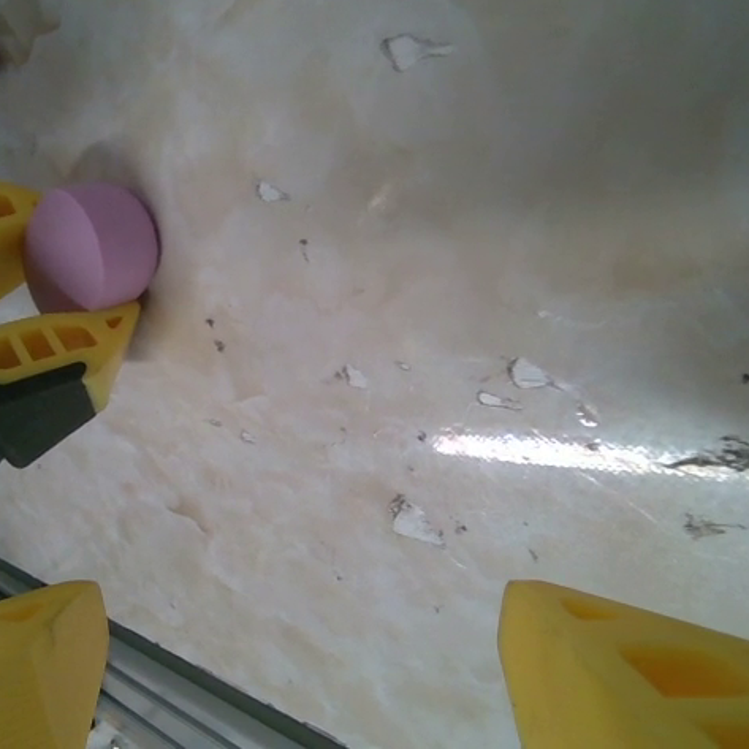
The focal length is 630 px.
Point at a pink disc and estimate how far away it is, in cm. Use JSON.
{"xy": [94, 238], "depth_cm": 18.9}
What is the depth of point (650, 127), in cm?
10.4
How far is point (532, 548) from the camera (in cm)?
14.6
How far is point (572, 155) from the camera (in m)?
0.11
